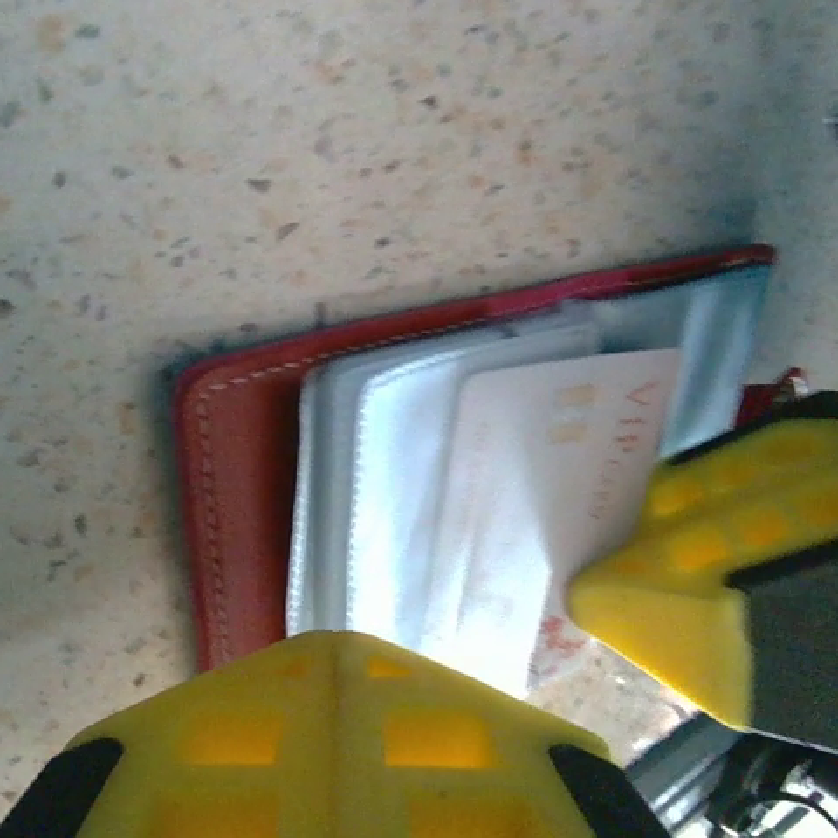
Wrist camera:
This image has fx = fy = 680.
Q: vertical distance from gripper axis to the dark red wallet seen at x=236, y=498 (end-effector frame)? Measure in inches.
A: About 0.6 inches up.
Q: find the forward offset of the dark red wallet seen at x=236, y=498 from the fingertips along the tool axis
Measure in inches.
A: About 0.7 inches along the axis.
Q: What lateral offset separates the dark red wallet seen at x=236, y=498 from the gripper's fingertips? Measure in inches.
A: That's 0.6 inches to the left.
